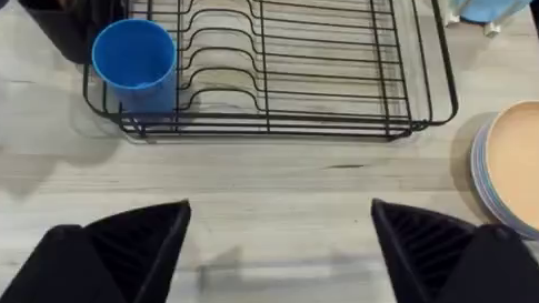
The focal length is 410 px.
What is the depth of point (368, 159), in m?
0.526
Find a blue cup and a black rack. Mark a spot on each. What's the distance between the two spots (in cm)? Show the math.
Blue cup: pixel (135, 47), depth ≈ 42.1 cm
Black rack: pixel (300, 57), depth ≈ 55.1 cm
Offset in the image plane ≈ 18.2 cm
Depth offset = 55.1 − 42.1 = 13.0 cm
Total distance = √(offset in the image plane² + depth offset²) = √(18.2² + 13.0²) = 22.4 cm
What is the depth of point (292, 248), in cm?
47.6
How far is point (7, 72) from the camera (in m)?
0.479
